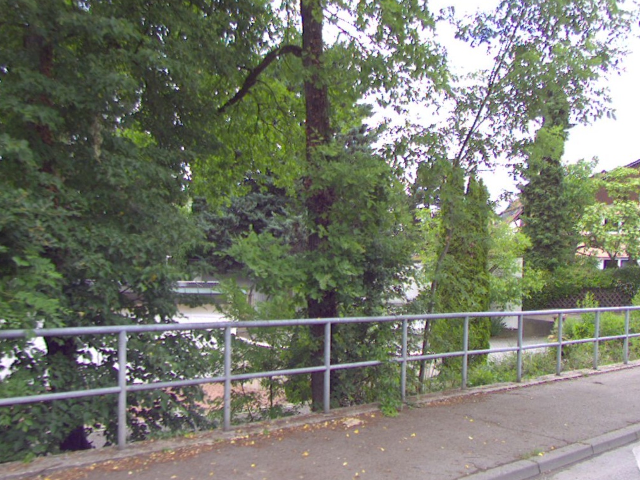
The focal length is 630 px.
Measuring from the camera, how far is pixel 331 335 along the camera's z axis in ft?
21.8

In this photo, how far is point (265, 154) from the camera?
11.5 meters

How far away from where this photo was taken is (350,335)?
7.85 meters

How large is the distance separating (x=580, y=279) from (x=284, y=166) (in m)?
24.0

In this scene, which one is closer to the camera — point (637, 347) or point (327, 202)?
point (327, 202)

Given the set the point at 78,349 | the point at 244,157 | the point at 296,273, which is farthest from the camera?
the point at 244,157

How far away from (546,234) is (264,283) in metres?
27.8

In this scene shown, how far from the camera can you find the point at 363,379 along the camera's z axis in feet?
27.7

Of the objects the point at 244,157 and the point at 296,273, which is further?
the point at 244,157

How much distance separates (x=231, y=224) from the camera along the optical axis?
28204 millimetres

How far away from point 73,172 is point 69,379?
224cm

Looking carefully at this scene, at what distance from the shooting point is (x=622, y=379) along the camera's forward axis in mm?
9664

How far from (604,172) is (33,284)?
118 ft

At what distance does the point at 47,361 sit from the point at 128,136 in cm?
259

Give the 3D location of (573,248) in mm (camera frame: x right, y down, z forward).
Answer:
(14312, 515, 37695)

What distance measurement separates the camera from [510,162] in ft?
29.8

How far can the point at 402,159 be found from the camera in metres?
7.65

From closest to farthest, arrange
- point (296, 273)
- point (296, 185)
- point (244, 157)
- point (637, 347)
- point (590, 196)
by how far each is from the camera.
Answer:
point (296, 273) < point (296, 185) < point (244, 157) < point (637, 347) < point (590, 196)

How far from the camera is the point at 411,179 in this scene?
7.41m

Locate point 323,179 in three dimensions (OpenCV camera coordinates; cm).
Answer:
(2, -62, 698)

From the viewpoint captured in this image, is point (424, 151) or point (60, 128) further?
point (424, 151)

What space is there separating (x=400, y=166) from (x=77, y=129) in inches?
142

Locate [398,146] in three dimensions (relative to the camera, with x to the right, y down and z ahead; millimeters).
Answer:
(905, -1052, 7652)
